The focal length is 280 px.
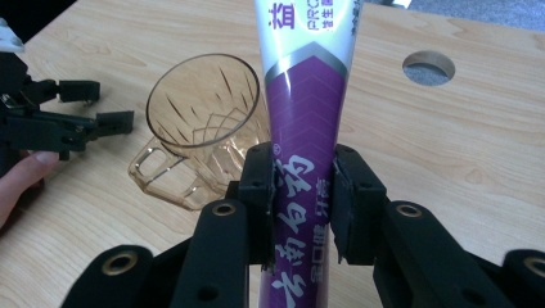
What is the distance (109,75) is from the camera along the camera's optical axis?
0.363m

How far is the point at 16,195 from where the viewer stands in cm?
25.1

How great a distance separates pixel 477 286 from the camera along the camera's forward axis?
1.92 inches

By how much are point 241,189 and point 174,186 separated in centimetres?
21.1

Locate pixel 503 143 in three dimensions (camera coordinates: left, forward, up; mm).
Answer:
(-199, 238, 10)

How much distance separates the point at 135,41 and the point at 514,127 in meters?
0.450

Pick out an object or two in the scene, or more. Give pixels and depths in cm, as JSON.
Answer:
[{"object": "cup", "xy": [202, 128], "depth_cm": 25.3}, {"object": "tube", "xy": [309, 116], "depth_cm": 8.4}]

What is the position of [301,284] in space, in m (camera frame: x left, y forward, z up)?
(-0.010, 0.090, -0.042)

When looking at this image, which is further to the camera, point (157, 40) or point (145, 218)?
point (157, 40)

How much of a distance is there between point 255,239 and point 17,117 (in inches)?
9.98

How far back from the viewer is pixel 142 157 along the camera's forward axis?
184mm

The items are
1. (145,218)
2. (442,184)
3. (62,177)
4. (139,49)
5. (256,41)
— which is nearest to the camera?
(442,184)

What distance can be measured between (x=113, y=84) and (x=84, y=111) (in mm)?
49

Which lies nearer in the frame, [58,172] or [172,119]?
[172,119]

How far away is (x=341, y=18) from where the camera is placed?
0.078 meters

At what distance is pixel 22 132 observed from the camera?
0.228 meters

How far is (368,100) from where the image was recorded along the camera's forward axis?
0.281m

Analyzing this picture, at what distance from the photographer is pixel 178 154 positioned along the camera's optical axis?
17.6cm
